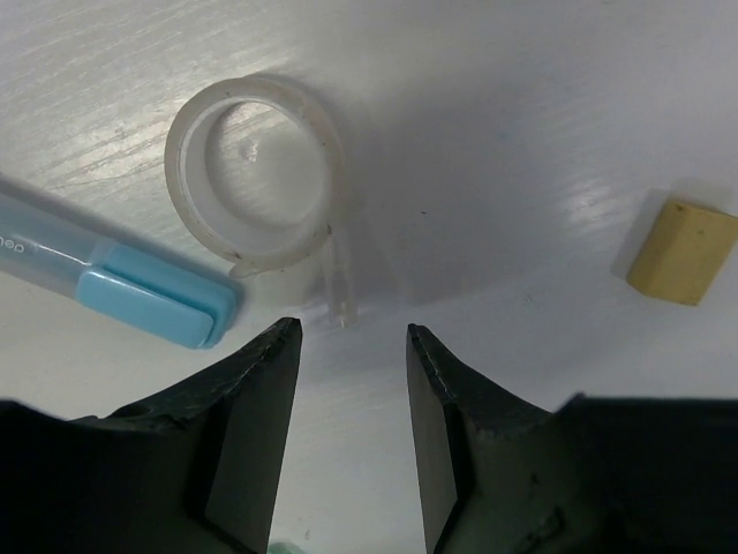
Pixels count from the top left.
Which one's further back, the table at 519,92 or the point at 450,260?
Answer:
point at 450,260
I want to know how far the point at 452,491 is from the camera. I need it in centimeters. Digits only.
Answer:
6.5
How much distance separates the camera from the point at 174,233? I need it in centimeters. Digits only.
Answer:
14.7
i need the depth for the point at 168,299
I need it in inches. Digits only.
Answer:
5.5
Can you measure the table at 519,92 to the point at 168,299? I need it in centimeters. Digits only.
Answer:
12.4
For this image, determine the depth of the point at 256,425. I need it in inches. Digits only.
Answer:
3.8
